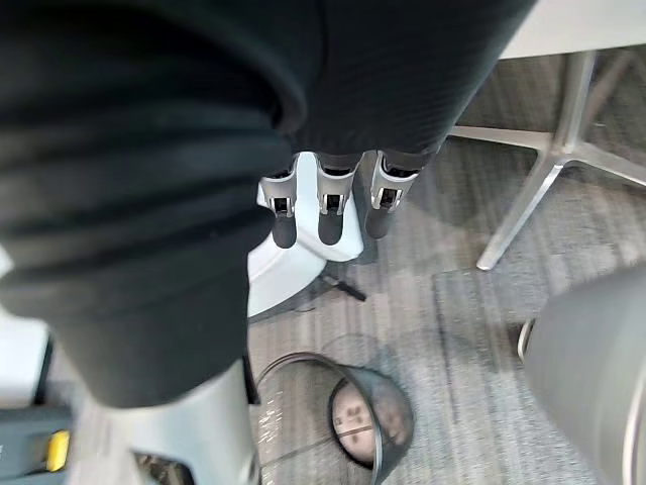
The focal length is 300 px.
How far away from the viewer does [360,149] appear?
82 mm

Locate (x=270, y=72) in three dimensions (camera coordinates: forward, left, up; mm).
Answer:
(47, 7, 28)

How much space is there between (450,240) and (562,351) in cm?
40.4

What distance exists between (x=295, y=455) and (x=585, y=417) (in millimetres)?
613

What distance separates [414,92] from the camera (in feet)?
0.203

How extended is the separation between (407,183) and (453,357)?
20.74 inches

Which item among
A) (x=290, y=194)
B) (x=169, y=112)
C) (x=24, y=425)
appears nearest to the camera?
(x=169, y=112)

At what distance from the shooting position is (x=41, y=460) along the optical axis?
40.49 inches

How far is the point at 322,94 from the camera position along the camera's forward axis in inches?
2.36

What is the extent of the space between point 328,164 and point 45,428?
148.0cm

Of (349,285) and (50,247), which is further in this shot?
(349,285)

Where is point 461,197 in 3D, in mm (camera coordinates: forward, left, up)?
(629, -303, 115)

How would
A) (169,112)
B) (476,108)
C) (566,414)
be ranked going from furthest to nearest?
(476,108)
(566,414)
(169,112)

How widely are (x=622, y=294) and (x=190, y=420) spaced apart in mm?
257

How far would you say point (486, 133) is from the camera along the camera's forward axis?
605 millimetres

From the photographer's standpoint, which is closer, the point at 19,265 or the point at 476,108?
the point at 19,265

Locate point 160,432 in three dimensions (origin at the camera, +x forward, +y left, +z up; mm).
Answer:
(62, 31, -36)

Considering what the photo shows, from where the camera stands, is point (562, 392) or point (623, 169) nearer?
point (562, 392)

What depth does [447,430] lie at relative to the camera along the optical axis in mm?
536

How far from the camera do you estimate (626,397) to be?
17.2 centimetres

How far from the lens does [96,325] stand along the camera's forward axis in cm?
5.2

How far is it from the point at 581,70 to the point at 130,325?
0.522 meters

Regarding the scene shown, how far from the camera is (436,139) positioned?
0.269 feet
